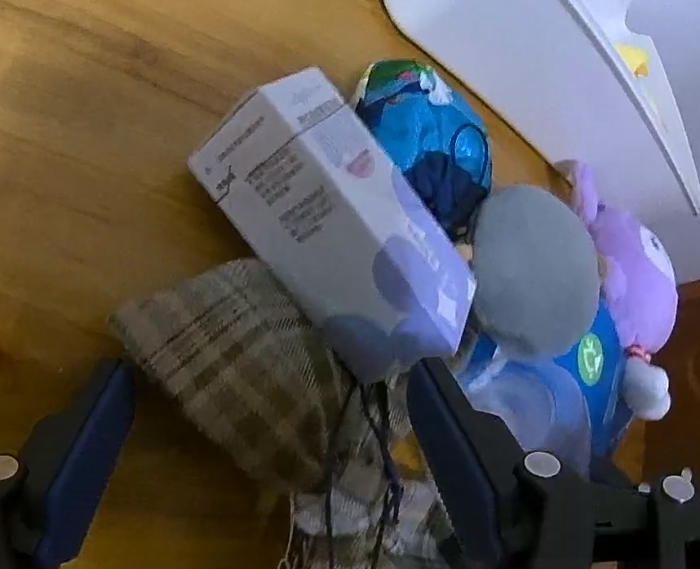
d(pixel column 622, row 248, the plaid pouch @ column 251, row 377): 21 centimetres
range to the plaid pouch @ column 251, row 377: 11 centimetres
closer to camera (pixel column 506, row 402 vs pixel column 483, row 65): pixel column 506, row 402
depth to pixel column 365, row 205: 11 centimetres
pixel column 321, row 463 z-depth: 12 centimetres
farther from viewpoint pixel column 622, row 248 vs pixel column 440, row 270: pixel column 622, row 248
